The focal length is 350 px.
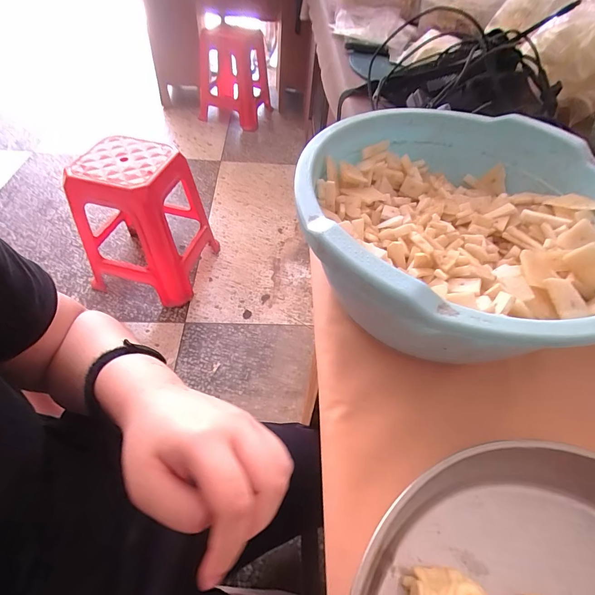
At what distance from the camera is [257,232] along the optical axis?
1507mm

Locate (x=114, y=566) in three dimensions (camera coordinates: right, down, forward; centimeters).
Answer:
(-18.0, 26.4, 34.1)

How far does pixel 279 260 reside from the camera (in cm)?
142.5

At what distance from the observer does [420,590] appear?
0.855ft

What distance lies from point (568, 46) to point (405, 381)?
705 millimetres

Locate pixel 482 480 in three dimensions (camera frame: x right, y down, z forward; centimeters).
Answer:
(17.3, 17.1, 32.5)

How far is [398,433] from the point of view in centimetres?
35.6

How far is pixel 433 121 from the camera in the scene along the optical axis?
48.9 cm

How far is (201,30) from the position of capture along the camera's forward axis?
1.82m

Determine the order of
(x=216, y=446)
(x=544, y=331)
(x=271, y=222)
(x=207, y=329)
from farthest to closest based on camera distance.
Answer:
(x=271, y=222) → (x=207, y=329) → (x=544, y=331) → (x=216, y=446)

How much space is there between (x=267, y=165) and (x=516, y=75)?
131.9 centimetres

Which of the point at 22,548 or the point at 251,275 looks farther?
the point at 251,275

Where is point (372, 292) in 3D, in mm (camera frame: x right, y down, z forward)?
(60, -4, 278)

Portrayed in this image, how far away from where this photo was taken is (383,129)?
49.0 cm

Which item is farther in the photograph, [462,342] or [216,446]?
[462,342]

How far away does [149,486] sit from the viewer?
0.20 metres

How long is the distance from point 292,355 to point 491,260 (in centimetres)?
83.5

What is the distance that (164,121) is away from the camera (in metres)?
2.06

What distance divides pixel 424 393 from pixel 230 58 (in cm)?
211.0

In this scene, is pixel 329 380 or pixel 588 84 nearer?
pixel 329 380

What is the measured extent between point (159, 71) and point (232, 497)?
7.899ft

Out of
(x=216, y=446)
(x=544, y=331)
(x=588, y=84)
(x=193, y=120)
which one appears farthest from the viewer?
(x=193, y=120)

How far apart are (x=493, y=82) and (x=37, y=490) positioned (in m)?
0.86
